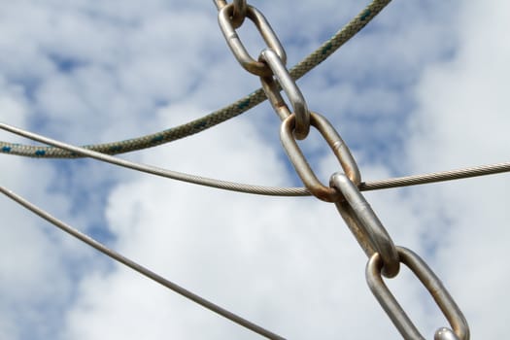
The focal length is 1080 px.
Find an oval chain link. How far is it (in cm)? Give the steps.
Pixel: (366, 224)
Opposite edges: (335, 173), (396, 274)
Span in the image = √((396 − 335)² + (274 − 173)²) = 118 px
Real span ≈ 5.5 cm
Distance = focal length × real span ÷ span in the image = 1080 × 5.5 ÷ 118 = 50.3 cm
